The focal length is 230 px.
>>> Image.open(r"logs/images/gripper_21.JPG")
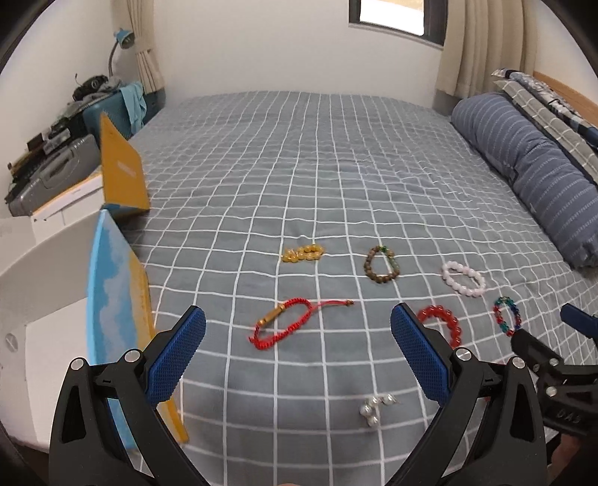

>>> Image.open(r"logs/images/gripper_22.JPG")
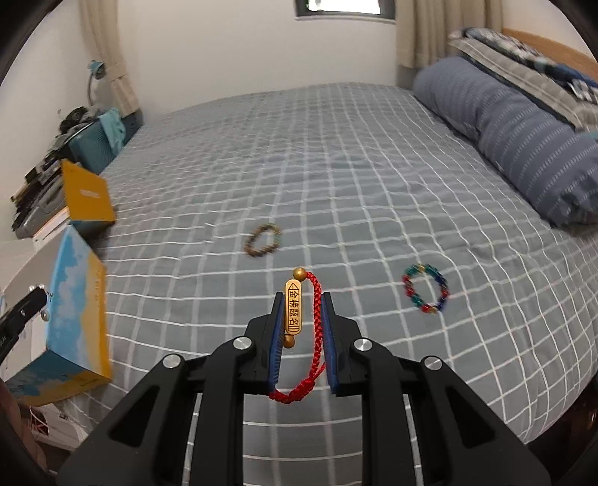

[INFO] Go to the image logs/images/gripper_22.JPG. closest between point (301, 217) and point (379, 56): point (301, 217)
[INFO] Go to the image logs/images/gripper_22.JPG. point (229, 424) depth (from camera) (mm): 41
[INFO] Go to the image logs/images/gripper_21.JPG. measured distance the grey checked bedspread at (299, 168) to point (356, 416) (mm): 473
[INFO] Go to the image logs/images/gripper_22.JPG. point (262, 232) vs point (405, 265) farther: point (262, 232)
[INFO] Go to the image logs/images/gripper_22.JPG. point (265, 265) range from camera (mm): 296
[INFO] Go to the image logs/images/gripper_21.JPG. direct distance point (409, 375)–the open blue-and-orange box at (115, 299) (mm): 295
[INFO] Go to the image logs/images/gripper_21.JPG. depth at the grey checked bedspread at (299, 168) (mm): 498
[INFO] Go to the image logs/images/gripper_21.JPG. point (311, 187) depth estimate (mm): 436
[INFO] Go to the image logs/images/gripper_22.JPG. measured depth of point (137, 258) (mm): 327
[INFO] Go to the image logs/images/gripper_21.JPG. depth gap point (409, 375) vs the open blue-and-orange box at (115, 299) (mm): 40
